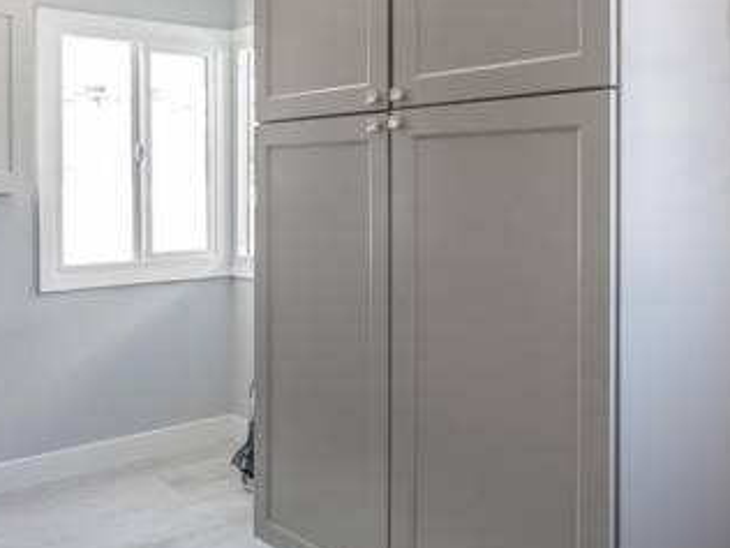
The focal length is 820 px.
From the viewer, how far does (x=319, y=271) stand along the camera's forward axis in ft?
7.55

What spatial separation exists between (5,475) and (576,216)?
8.45ft

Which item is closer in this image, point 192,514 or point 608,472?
point 608,472

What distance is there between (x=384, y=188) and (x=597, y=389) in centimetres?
71

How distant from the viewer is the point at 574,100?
5.30 feet

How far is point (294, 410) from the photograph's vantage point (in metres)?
2.44

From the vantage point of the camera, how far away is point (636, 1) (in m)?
1.58

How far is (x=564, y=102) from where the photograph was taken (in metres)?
1.63

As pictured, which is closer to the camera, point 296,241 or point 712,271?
point 712,271

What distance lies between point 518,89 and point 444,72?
22 cm

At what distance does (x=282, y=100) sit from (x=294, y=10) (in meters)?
0.26

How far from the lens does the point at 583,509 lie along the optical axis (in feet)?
5.63

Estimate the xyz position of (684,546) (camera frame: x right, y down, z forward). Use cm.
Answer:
(67, 56, 185)

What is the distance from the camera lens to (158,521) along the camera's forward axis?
9.88ft

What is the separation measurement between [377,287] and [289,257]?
393mm

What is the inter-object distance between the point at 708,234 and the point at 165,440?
2.59 metres

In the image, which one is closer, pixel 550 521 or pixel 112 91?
pixel 550 521

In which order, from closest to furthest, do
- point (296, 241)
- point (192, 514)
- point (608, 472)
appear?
point (608, 472) → point (296, 241) → point (192, 514)

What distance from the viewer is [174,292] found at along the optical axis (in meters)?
3.70

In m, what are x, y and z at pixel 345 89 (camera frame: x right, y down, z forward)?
(-0.05, -0.50, 2.13)

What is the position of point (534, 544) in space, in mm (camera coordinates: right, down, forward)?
(354, 554, 1829)

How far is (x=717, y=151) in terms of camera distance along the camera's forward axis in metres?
1.85

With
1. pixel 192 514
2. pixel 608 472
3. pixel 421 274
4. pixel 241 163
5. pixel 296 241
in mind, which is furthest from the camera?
pixel 241 163
